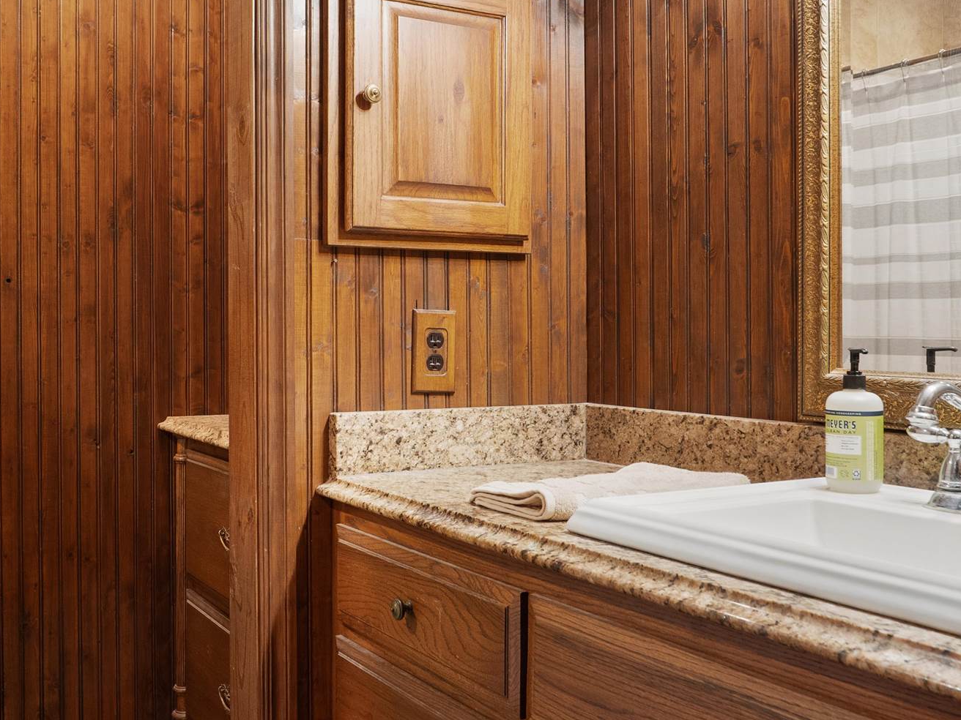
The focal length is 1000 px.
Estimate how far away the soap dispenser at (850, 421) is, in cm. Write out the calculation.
Edges: (854, 348), (854, 492)
Physical span ≈ 19.3 cm
Span in the image = 492 - 348 = 144 px
Distance from the camera = focal length · physical span / span in the image = 1000 · 19.3 / 144 = 134.0 cm
